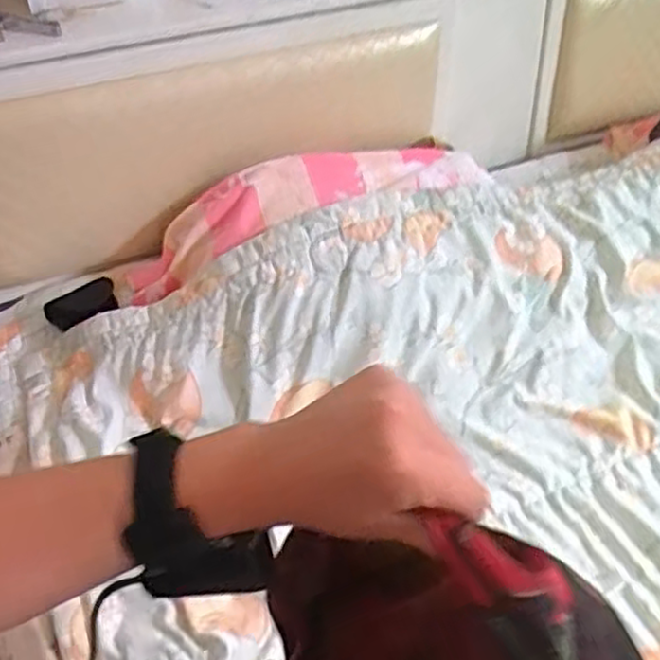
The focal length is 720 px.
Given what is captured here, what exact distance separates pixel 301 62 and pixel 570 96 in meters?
0.53

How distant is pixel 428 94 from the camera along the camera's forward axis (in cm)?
110.8

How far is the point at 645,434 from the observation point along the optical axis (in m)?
0.92

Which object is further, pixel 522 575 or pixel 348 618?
pixel 348 618

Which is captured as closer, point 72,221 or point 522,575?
point 522,575

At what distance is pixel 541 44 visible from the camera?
1172mm

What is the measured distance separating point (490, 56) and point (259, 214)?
50.1 cm

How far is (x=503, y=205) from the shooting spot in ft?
3.44

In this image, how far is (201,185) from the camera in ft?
3.33

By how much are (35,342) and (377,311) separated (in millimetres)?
465

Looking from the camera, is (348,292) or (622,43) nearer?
(348,292)

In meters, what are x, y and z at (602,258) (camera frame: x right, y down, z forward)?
(0.380, -0.102, 1.030)

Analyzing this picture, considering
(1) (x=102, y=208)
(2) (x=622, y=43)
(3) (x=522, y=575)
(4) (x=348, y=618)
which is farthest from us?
(2) (x=622, y=43)

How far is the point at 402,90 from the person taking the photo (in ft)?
3.53

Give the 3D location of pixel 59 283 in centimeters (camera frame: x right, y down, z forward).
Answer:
(-38.1, -6.5, 98.7)

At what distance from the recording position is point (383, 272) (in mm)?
922

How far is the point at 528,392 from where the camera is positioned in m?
0.96

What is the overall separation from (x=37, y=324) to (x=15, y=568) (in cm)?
69.1

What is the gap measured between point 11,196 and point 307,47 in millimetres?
453

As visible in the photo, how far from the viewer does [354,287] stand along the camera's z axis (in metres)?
0.90

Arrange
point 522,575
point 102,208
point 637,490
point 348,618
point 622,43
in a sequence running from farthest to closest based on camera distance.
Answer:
point 622,43 → point 102,208 → point 637,490 → point 348,618 → point 522,575

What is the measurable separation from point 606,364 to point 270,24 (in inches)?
25.53

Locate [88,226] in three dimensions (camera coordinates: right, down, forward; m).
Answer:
(-0.336, -0.144, 0.974)
